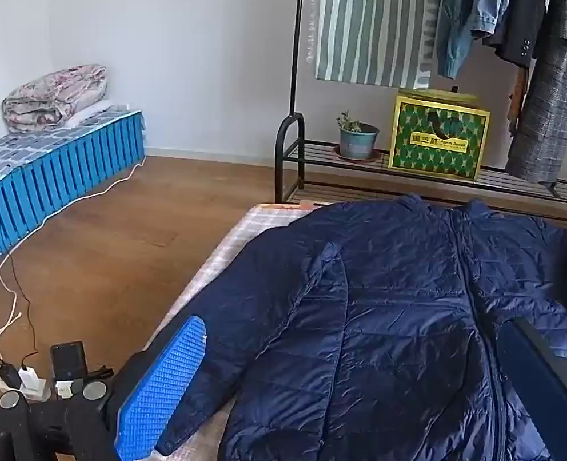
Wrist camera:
Prompt: Camera-to-black clothes rack near 298,27 range?
Response: About 1155 mm from the camera.

Prompt: the big dark blue puffy jacket near 404,342 vs the small plant pot near 359,139, which is further away
Response: I think the small plant pot.

Prompt: Which one is closer to the lens, the point at 463,77 or the point at 287,253, in this image?
Response: Pretty sure it's the point at 287,253.

Prompt: How far apart are the small plant pot near 359,139 and the black clothes rack near 298,27 in real space, point to point?
Response: I get 487 mm.

Prompt: Which sits in front relative to the camera, the point at 395,373 or the point at 521,10?
Response: The point at 395,373, I think.

